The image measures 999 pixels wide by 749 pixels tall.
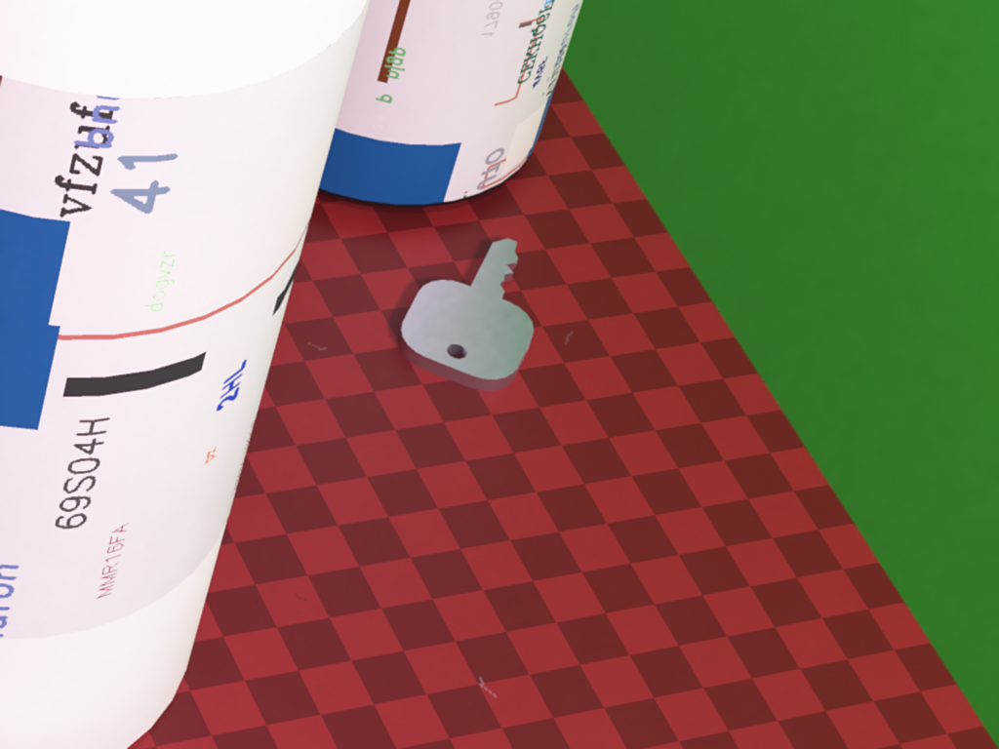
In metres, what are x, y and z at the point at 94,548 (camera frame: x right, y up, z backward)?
(-0.064, -0.027, -0.587)

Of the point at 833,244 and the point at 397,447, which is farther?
the point at 833,244

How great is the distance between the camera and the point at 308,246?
0.74 m

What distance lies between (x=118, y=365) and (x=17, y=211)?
0.04 meters

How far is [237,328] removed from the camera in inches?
22.46

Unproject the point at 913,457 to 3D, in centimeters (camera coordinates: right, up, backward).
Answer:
(10.8, -2.2, -97.0)

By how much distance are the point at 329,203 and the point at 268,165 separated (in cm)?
20.8

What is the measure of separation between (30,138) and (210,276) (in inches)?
1.67

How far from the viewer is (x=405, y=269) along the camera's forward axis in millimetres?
744

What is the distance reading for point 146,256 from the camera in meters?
0.54

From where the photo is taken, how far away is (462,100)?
0.73 meters

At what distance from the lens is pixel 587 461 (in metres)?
0.72

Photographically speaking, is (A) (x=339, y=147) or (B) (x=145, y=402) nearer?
(B) (x=145, y=402)

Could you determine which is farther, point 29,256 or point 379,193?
point 379,193

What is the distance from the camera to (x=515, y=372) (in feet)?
2.38

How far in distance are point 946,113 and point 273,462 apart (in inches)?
11.63

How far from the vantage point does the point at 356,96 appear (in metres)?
0.73
